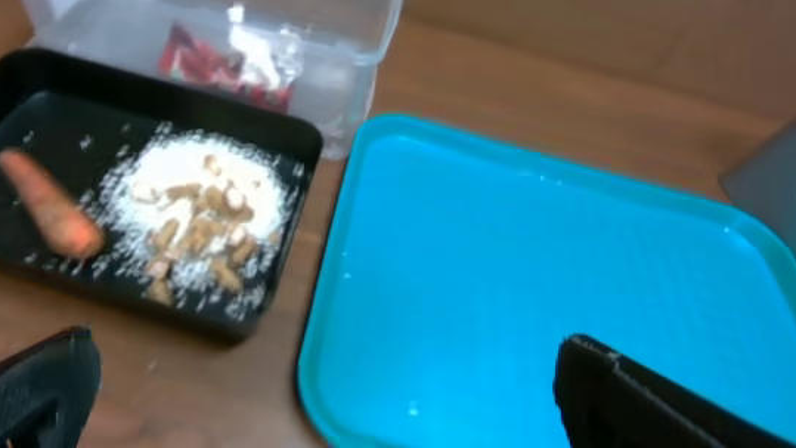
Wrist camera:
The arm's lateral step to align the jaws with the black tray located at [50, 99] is 24 cm to the left.
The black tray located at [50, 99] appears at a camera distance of 41 cm.
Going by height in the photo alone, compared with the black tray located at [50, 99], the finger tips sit lower.
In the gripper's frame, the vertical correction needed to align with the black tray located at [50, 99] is 4 cm down.
